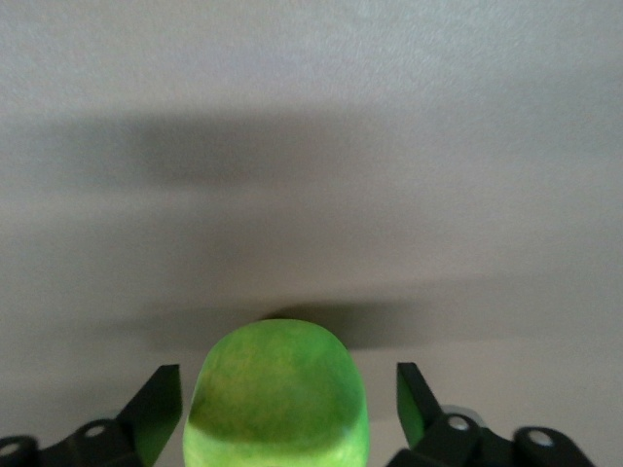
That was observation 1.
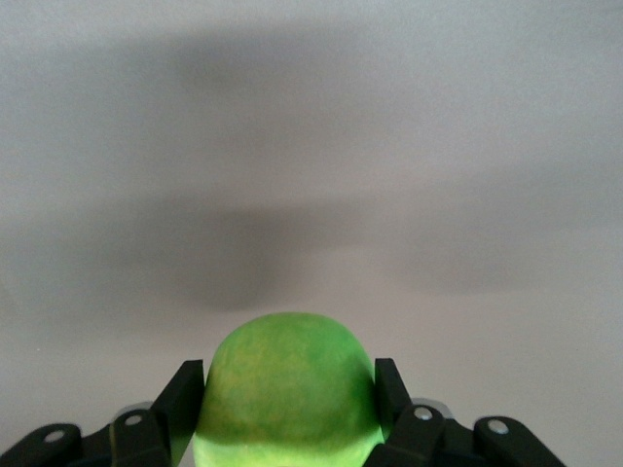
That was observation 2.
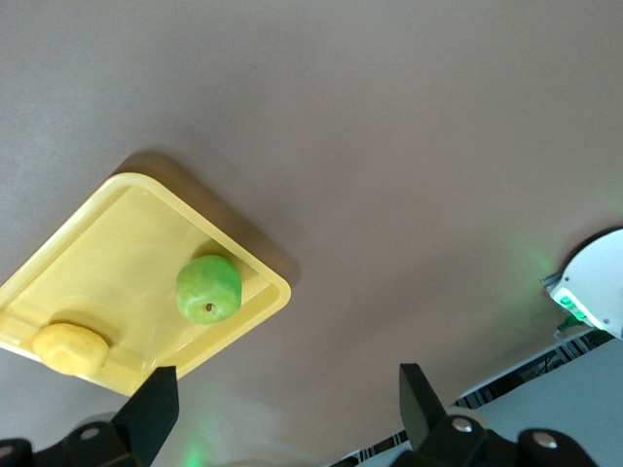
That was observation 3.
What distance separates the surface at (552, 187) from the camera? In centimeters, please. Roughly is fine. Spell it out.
forty-eight centimetres
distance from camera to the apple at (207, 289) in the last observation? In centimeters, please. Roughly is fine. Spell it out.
forty-two centimetres
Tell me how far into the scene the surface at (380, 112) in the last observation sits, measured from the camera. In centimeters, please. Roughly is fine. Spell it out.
thirty-nine centimetres
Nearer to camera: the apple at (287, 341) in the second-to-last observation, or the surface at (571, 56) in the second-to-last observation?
the apple at (287, 341) in the second-to-last observation
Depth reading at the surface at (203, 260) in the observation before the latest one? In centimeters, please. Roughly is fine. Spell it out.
thirty centimetres
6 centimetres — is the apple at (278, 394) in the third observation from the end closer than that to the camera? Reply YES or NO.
NO
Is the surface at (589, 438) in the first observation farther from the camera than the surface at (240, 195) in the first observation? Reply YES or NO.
YES
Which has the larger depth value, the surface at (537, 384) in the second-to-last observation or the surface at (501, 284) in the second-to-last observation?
the surface at (537, 384) in the second-to-last observation
